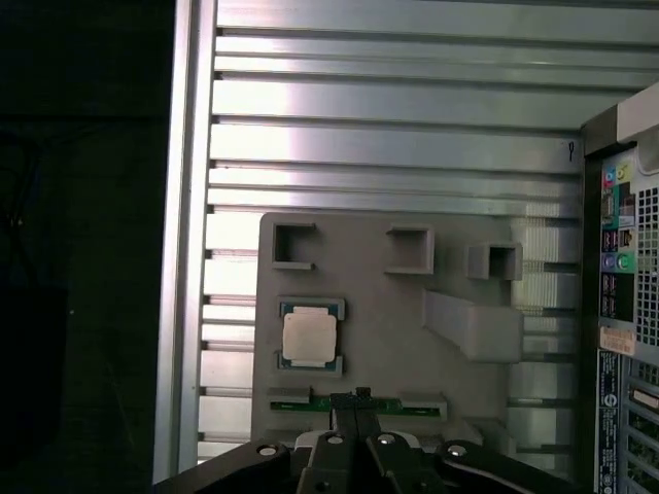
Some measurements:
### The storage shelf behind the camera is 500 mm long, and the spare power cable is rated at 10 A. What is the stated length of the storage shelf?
The stated length of the storage shelf is 500 mm.

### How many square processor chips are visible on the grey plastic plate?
One

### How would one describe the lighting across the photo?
Uneven, with bright glare and deep shadow

### From this vantage point, how far off is the silvery-white square cpu seen at (310, 337)? Use cm.
33.4 cm

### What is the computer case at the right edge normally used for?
It is normally used to house and protect the internal components of a computer.

